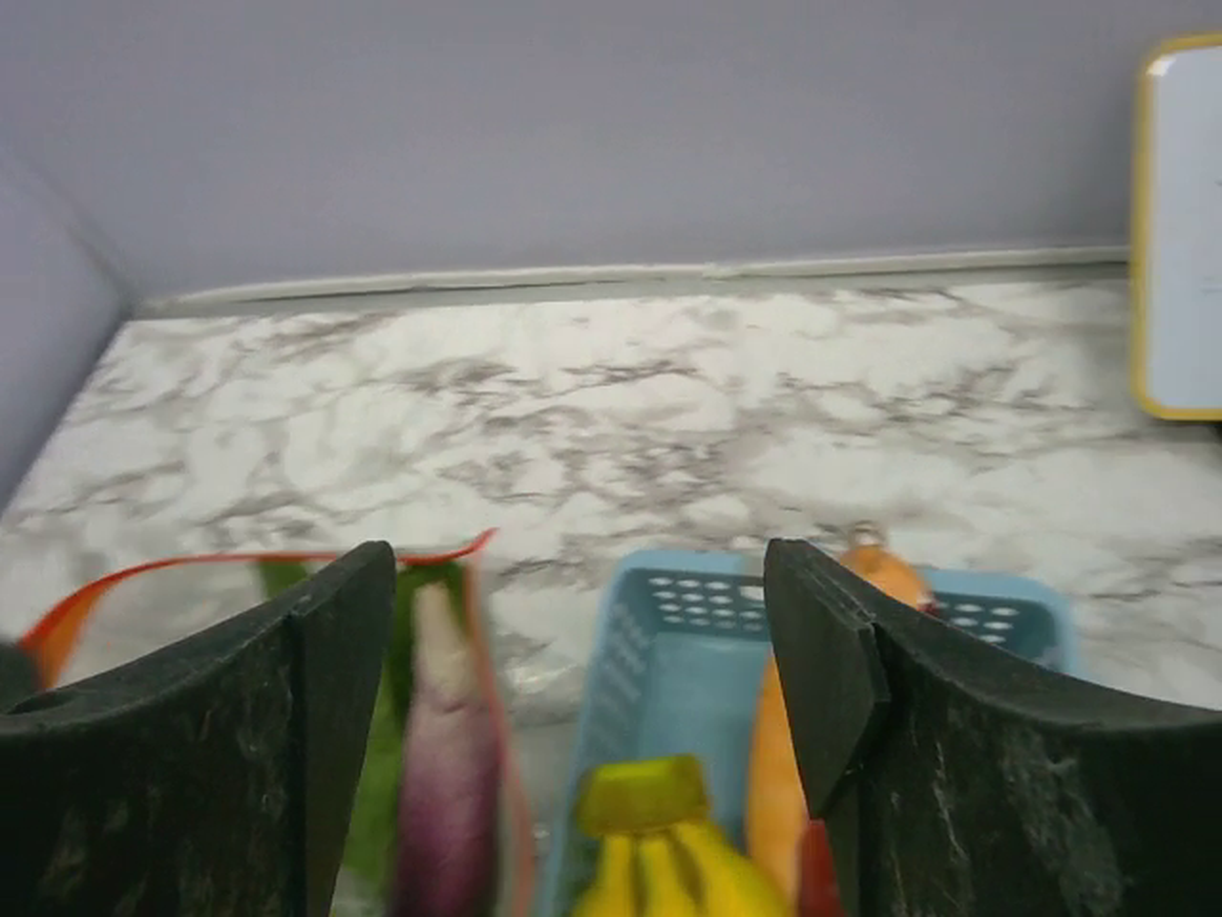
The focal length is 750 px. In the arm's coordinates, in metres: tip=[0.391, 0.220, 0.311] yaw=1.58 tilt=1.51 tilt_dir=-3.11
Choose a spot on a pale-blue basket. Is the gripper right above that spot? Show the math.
Pale-blue basket: pixel (680, 650)
Where the gripper would land: (707, 774)
Gap right in the picture ≈ -0.022 m
Gap up in the picture ≈ 0.093 m
Picture right, in the arm's axes = (cos(yaw), sin(yaw)) = (cos(1.58), sin(1.58)) = (-0.009, 1.000)
Picture up, in the arm's axes = (-sin(yaw), cos(yaw)) = (-1.000, -0.009)
Move = gap right * picture right + gap up * picture up = -0.022 * (-0.009, 1.000) + 0.093 * (-1.000, -0.009) = (-0.093, -0.023) m
Target = tip + move = (0.391, 0.220) + (-0.093, -0.023) = (0.298, 0.197) m
Length of the move = sqrt((-0.093)^2 + (-0.023)^2) = 0.096 m
Lined up (within 0.02 m)? 0.096 >= 0.02, so no
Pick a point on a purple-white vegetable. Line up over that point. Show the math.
Purple-white vegetable: pixel (451, 765)
Where the gripper would land: (707, 774)
Gap right in the picture ≈ -0.086 m
Gap up in the picture ≈ -0.003 m
Picture right, in the arm's axes = (cos(yaw), sin(yaw)) = (cos(1.58), sin(1.58)) = (-0.009, 1.000)
Picture up, in the arm's axes = (-sin(yaw), cos(yaw)) = (-1.000, -0.009)
Move = gap right * picture right + gap up * picture up = -0.086 * (-0.009, 1.000) + (-0.003) * (-1.000, -0.009) = (0.004, -0.086) m
Target = tip + move = (0.391, 0.220) + (0.004, -0.086) = (0.395, 0.134) m
Length of the move = sqrt(0.004^2 + (-0.086)^2) = 0.086 m
Lined up before moving (within 0.02 m)? 0.086 >= 0.02, so no
